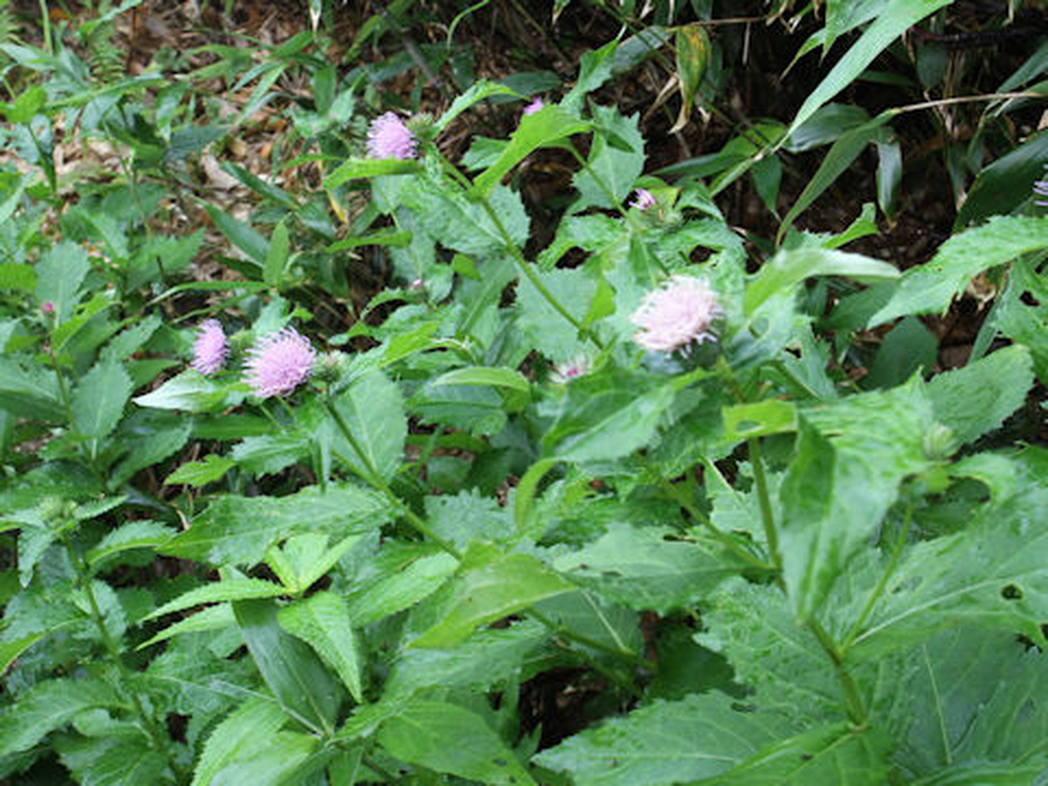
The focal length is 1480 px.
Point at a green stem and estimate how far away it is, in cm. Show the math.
Location: (520, 256)
Endpoints: (437, 151), (599, 348)
Size in the image = √((599 - 437)² + (348 - 151)²) = 255 px
Physical size ≈ 11.4 cm
Distance = focal length × physical size / size in the image = 1480 × 11.4 / 255 = 66.2 cm
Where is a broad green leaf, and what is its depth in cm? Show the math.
Location: (846, 483)
Endpoints: (791, 601), (907, 385)
Size in the image = √((907 - 791)² + (601 - 385)²) = 245 px
Physical size ≈ 6.7 cm
Distance = focal length × physical size / size in the image = 1480 × 6.7 / 245 = 40.5 cm
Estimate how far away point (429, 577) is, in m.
0.651
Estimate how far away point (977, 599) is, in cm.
49.2
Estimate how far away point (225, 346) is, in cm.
79.0
